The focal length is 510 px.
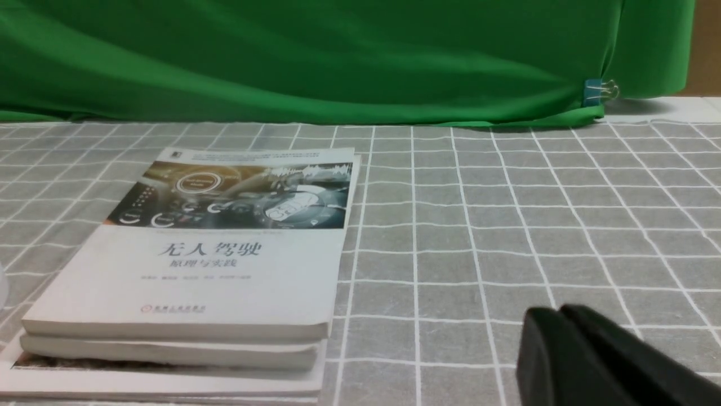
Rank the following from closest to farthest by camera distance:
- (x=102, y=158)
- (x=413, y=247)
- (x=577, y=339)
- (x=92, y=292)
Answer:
(x=577, y=339) → (x=92, y=292) → (x=413, y=247) → (x=102, y=158)

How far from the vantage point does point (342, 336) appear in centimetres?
32.8

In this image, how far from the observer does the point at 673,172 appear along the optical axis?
48.6 centimetres

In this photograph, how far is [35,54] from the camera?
2.072 ft

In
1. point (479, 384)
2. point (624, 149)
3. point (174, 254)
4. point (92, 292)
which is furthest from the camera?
point (624, 149)

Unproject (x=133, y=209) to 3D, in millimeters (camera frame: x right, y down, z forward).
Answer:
(-195, -2, 421)

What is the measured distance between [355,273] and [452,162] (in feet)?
0.648

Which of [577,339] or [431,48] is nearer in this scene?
[577,339]

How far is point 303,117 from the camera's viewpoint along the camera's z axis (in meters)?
0.638

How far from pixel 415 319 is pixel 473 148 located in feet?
0.878

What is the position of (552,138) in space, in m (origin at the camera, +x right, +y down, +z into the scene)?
(0.199, -0.081, 0.562)

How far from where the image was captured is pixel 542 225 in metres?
0.422

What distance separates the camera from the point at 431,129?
1.960 ft

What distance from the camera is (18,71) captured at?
2.121 ft

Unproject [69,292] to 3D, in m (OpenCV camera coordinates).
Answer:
(-0.199, 0.053, 0.339)

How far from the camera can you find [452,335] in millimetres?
325

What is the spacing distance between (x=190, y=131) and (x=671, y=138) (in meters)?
0.548

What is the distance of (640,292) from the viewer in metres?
0.350

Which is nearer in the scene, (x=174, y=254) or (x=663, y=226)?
(x=174, y=254)

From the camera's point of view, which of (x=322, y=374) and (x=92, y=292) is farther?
(x=92, y=292)

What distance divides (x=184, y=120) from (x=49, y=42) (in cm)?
18.3

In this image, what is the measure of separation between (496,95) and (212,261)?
1.330 feet

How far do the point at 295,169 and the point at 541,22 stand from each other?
329 millimetres
